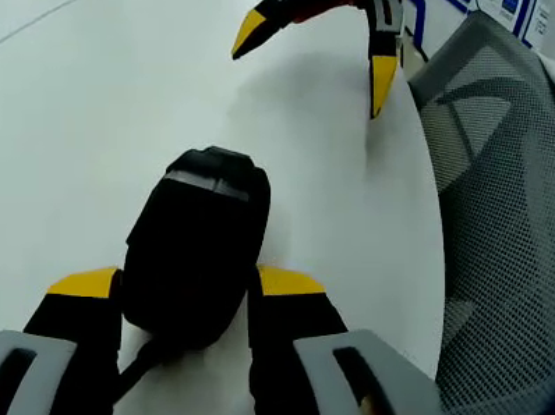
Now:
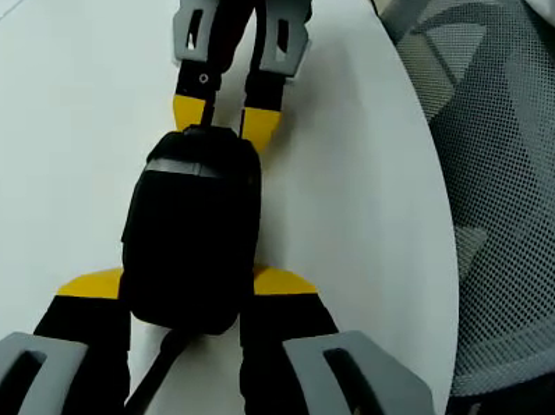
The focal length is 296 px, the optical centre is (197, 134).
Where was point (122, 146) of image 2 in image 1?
[143, 158]
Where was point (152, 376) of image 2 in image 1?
[124, 380]
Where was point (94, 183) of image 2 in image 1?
[109, 186]
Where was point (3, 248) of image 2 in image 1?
[6, 226]
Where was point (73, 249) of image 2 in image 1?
[75, 243]
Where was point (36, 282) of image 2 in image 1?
[31, 265]
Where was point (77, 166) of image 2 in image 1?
[96, 167]
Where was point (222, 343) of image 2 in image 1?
[200, 362]
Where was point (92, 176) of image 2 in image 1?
[109, 179]
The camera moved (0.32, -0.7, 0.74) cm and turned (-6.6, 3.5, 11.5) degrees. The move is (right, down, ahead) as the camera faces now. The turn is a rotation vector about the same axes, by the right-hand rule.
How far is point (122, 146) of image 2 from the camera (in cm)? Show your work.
In image 1: (143, 158)
Lens distortion: small
Without the rotation = (143, 158) rotated by (6.6, -3.5, -11.5) degrees = (127, 136)
Disparity in y = 136 - 146 = -10 px
Pixels from centre = 136 - 134 = 2 px
Depth = (focal length * move down - pixels from centre * move ahead) / disparity = (296 * (-0.7) - 2 * 0.74) / (-10) = (-207.2 - 1.48) / (-10) = -208.68 / (-10) = 20.9 cm
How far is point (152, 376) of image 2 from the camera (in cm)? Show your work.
In image 1: (124, 380)
Lens distortion: too large to triangulate
Estimated depth ~ 11.1 cm
